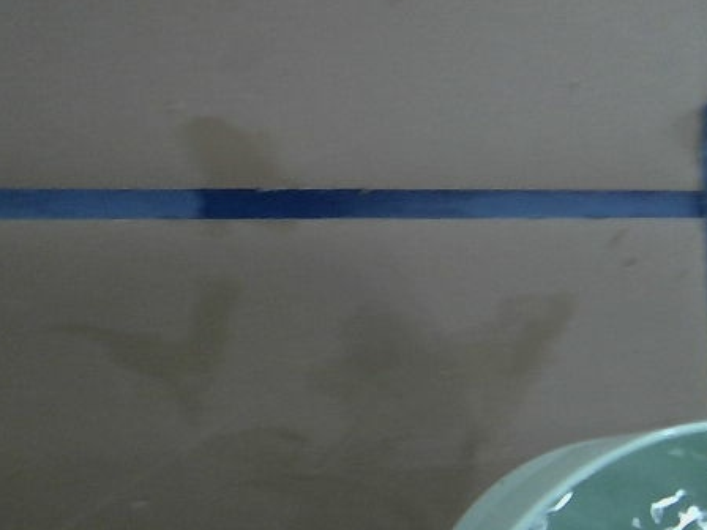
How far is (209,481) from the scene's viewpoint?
23.1 centimetres

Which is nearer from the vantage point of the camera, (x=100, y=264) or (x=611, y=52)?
(x=100, y=264)

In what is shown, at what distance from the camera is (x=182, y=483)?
0.230m

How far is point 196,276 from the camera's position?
0.238 m

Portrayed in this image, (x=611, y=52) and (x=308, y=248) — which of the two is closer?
(x=308, y=248)

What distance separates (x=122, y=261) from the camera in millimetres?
235

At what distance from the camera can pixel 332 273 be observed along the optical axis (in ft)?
0.803

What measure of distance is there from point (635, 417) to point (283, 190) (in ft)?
0.481

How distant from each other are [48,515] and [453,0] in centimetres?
21.6

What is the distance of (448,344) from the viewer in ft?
0.816

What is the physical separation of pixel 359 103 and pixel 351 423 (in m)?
0.108

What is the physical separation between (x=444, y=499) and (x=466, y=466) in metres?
0.013

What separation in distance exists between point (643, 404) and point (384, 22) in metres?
0.161

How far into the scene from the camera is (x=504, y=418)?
0.249 meters

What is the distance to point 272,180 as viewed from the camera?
0.245m

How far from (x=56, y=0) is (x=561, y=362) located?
0.672 ft

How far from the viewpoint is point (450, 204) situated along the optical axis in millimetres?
253

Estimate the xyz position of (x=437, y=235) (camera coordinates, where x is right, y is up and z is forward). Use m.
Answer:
(0.029, 0.010, 0.252)

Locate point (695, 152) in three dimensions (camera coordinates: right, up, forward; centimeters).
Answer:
(12.5, 4.1, 27.0)

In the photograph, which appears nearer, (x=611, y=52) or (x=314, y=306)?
(x=314, y=306)

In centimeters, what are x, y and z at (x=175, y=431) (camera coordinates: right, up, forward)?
(-5.6, -5.3, 23.2)
